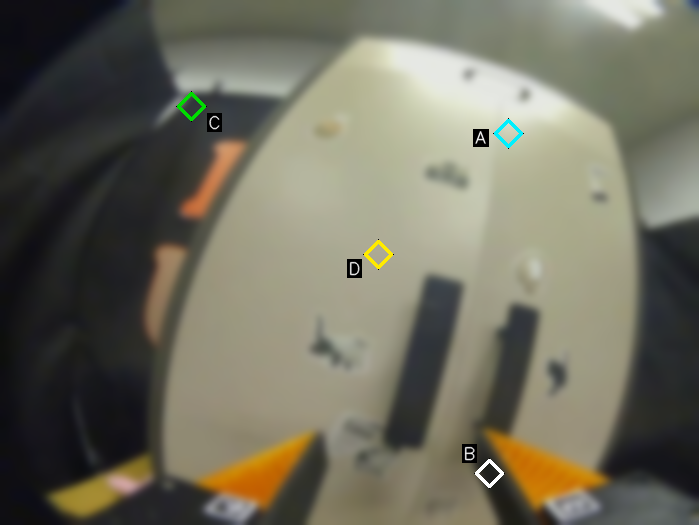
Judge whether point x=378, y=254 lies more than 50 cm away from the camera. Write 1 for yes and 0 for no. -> 0
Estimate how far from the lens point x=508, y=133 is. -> around 31.2 cm
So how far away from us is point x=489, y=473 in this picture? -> around 9.4 cm
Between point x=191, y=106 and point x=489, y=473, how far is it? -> around 129.5 cm
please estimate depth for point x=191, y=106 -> around 87.9 cm
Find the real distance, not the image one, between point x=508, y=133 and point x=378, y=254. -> around 25.2 cm
